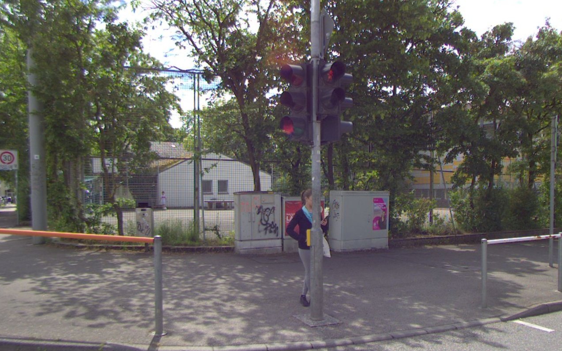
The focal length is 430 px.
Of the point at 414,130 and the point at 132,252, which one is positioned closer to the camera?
the point at 132,252

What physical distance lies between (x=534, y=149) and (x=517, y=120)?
101 inches

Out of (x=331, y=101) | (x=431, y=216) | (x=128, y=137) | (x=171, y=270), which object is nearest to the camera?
(x=331, y=101)

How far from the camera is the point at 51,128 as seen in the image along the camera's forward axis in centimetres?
1027

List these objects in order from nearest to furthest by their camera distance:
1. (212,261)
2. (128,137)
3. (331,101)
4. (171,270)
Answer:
(331,101) → (171,270) → (212,261) → (128,137)

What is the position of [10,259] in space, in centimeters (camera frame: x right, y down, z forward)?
(-496, 148, 802)

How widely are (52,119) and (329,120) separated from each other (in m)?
7.64

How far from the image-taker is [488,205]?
15559mm

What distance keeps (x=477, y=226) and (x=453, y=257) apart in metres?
6.31

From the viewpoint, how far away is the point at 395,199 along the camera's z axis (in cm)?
1307

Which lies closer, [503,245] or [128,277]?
[128,277]

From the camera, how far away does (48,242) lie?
10018 mm

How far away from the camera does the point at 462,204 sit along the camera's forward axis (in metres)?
15.4

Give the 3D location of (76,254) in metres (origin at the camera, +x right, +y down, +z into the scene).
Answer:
(-4.04, 1.50, 8.61)

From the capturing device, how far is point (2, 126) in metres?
24.8

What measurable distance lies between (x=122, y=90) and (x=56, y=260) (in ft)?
14.4

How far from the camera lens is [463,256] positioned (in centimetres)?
998

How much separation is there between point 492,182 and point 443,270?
9145 millimetres

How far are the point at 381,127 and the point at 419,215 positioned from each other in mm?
4114

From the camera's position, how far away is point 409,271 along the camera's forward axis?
8017 millimetres

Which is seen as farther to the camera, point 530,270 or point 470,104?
point 470,104

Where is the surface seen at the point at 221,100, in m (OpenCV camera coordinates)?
(-1.47, -1.80, 11.08)

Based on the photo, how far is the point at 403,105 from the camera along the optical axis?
544 inches
